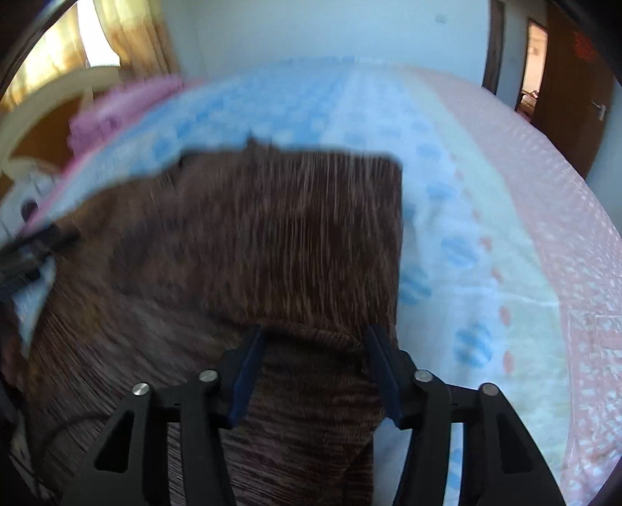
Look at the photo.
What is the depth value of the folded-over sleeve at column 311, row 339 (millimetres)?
122 millimetres from the camera.
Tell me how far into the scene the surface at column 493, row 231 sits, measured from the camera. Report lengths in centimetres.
I'd estimate 16.4 centimetres.
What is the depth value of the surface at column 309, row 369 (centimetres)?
Its depth is about 11.6 centimetres.
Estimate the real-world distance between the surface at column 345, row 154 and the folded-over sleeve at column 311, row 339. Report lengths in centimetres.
I'd say 17.4 centimetres.
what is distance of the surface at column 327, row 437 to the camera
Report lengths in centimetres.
Around 9.5 centimetres.
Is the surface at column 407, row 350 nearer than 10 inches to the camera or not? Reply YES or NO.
YES
